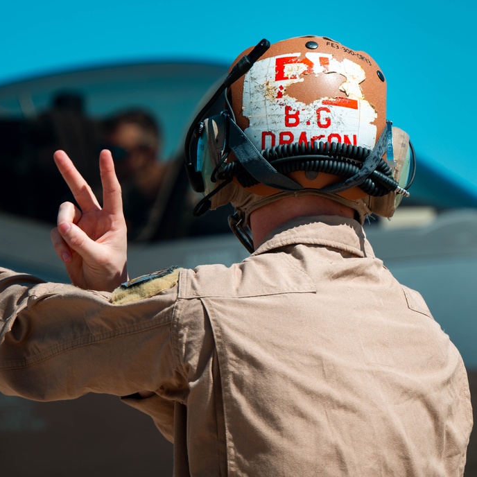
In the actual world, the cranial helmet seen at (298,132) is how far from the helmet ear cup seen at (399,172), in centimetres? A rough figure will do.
17 centimetres

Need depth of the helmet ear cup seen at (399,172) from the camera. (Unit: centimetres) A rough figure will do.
It's 127 centimetres away.

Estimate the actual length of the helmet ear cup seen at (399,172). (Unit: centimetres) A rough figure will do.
It comes to about 10 centimetres.

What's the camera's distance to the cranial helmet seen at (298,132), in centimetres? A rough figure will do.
Roughly 118 centimetres from the viewpoint.

